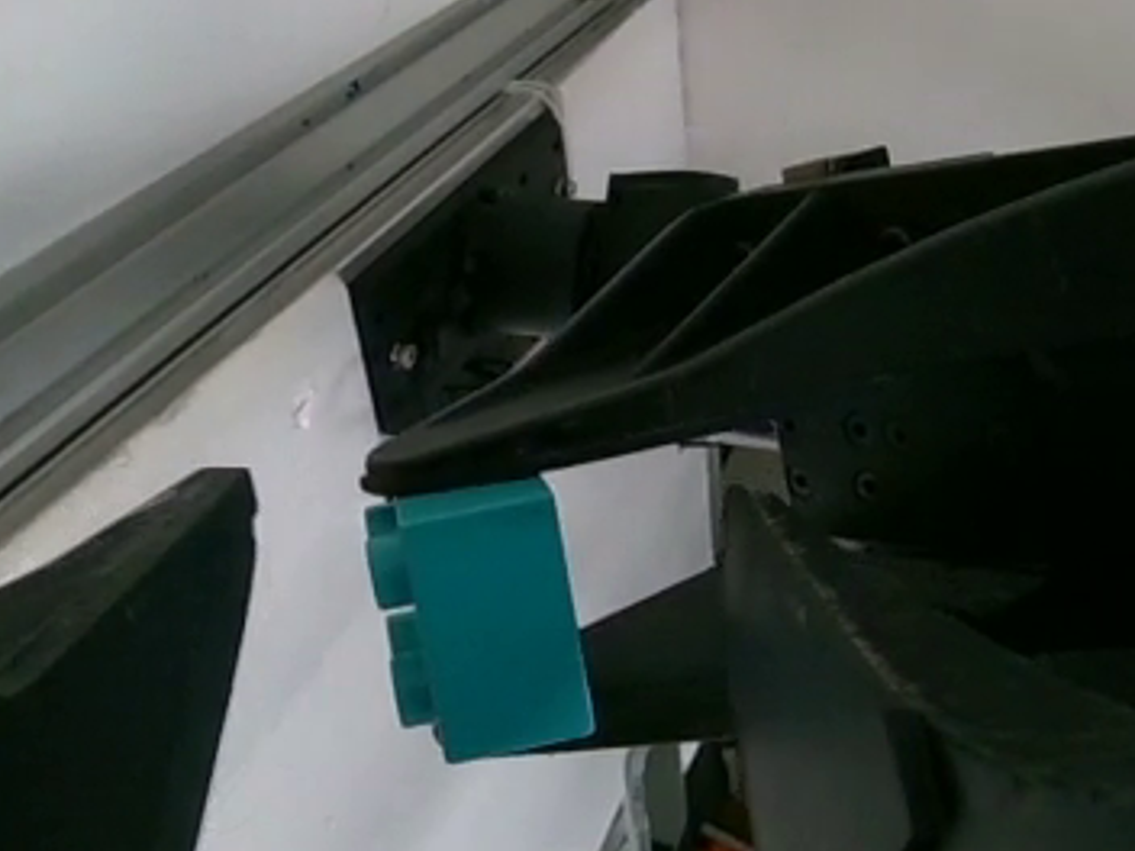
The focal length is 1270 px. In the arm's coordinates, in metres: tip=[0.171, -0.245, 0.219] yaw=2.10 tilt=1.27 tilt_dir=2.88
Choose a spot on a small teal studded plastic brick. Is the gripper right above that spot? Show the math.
Small teal studded plastic brick: pixel (469, 562)
Where the gripper would land: (457, 502)
Gap right in the image ~ 0.002 m
Gap up in the image ~ -0.008 m
Image right, in the arm's axes = (cos(yaw), sin(yaw)) = (cos(2.10), sin(2.10)) = (-0.505, 0.863)
Image up, in the arm's axes = (-sin(yaw), cos(yaw)) = (-0.863, -0.505)
Move = gap right * image right + gap up * image up = 0.002 * (-0.505, 0.863) + (-0.008) * (-0.863, -0.505) = (0.006, 0.006) m
Goal = tip + move = (0.171, -0.245) + (0.006, 0.006) = (0.177, -0.239) m
Distance to move = sqrt(0.006**2 + 0.006**2) = 0.008 m
Lined up (within 0.02 m)? 0.008 < 0.02, so yes
